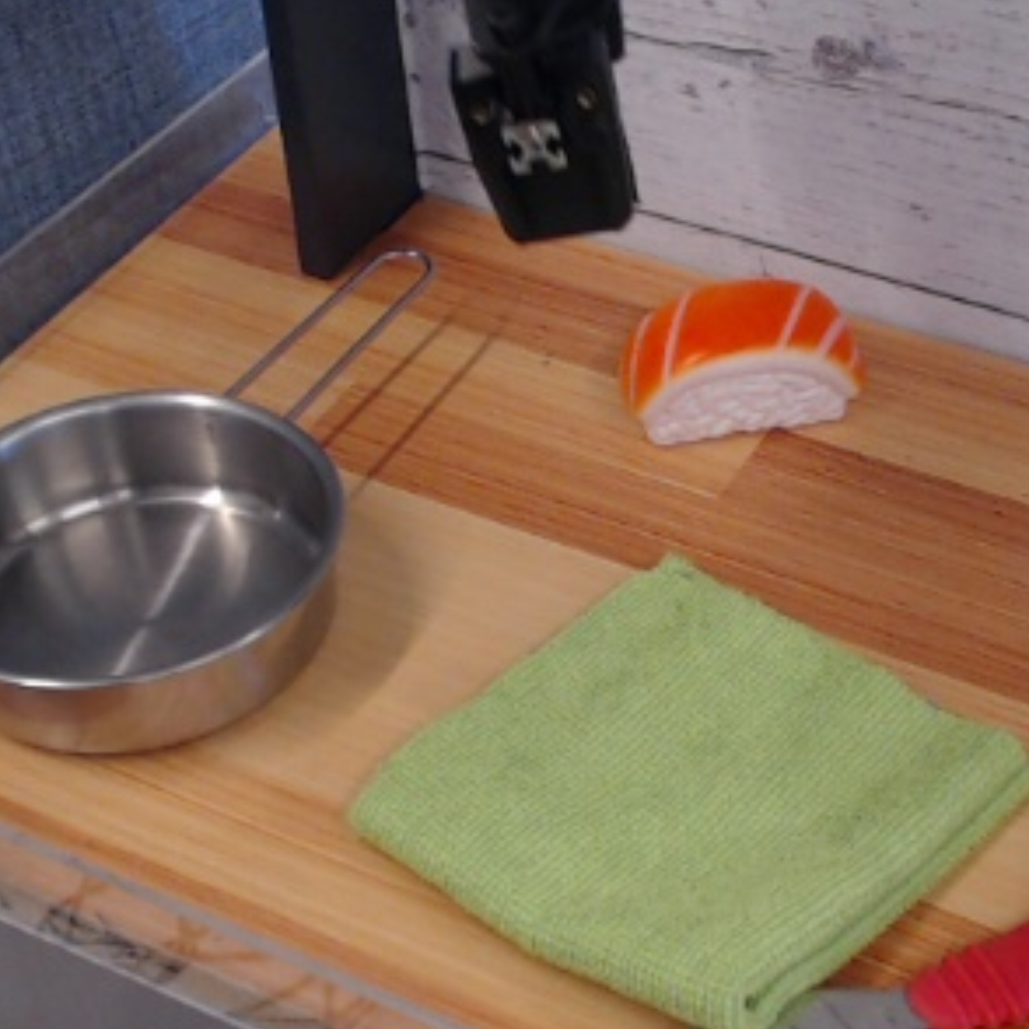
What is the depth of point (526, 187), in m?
0.42
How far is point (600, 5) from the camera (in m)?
0.46
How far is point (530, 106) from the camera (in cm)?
38.2
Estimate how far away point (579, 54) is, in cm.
38.6
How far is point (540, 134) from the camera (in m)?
0.39
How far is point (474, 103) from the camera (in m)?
0.39
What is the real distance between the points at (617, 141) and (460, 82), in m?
0.03
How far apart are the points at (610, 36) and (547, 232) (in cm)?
6.2
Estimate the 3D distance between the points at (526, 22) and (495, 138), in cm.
3.0
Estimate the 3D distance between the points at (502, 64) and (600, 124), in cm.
2.6
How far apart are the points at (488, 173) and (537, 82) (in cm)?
2.8
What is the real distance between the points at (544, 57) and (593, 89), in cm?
1.1
